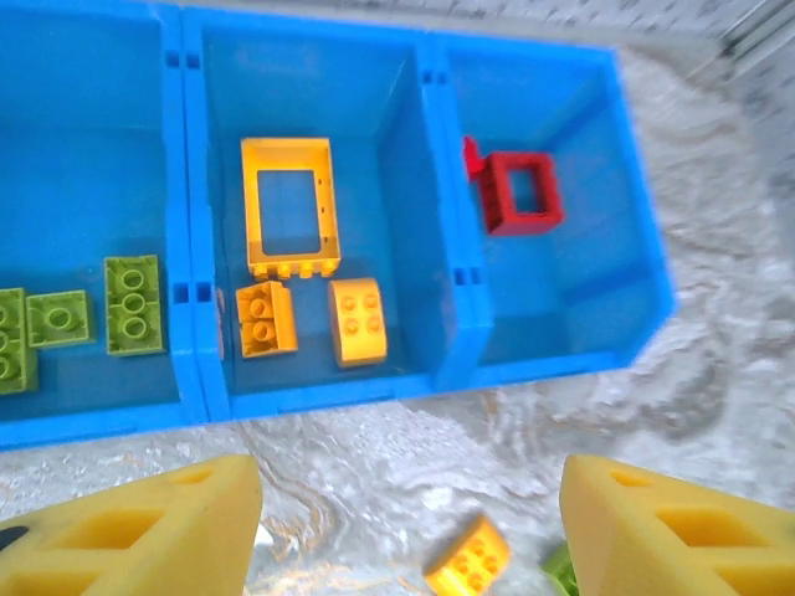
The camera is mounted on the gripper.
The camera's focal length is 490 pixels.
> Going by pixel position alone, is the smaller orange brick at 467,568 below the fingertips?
yes
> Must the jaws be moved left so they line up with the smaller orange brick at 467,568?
no
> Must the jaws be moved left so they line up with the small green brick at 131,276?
yes
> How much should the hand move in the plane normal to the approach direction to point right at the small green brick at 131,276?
left by 184 mm, then down by 53 mm
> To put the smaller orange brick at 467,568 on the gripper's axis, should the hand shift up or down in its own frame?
down
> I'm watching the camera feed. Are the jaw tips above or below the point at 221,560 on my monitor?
above
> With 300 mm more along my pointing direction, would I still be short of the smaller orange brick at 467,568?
no
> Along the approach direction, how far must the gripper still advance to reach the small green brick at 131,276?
225 mm
